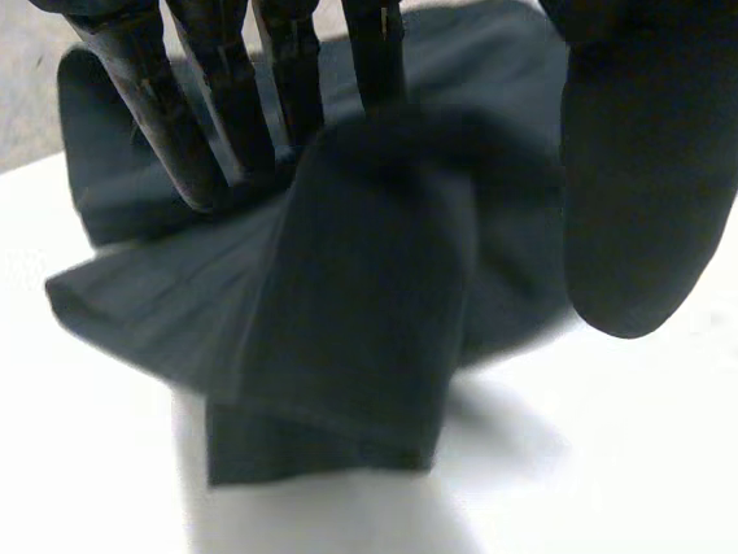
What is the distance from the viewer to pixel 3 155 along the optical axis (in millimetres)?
606

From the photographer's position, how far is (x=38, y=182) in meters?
0.562

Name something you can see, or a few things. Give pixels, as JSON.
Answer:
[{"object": "cloth", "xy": [354, 296]}]

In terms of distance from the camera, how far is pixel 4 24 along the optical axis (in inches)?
22.04

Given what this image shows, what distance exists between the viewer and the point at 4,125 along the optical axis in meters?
0.596

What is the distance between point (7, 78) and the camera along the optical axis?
579mm
